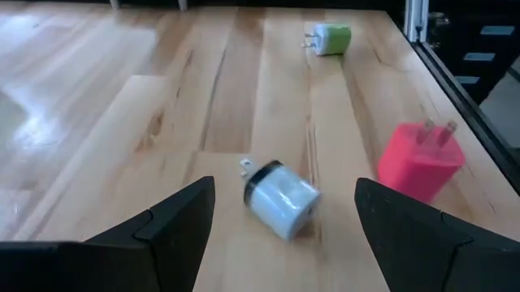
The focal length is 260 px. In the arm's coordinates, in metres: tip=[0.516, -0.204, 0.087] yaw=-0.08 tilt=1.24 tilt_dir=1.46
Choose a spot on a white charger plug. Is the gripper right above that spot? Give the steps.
White charger plug: pixel (279, 195)
Spot straight below the gripper: (273, 260)
Offset right in the image ≈ 0.000 m
Offset up in the image ≈ 0.019 m
Image right, in the arm's axes = (cos(yaw), sin(yaw)) = (cos(-0.08), sin(-0.08)) = (0.997, -0.080)
Image up, in the arm's axes = (-sin(yaw), cos(yaw)) = (0.080, 0.997)
Move = offset right * image right + offset up * image up = 0.000 * (0.997, -0.080) + 0.019 * (0.080, 0.997) = (0.002, 0.019) m
Goal = tip + move = (0.516, -0.204) + (0.002, 0.019) = (0.518, -0.185) m
Distance to move = sqrt(0.002^2 + 0.019^2) = 0.019 m
Lined up (within 0.02 m)? 0.019 < 0.02, so yes
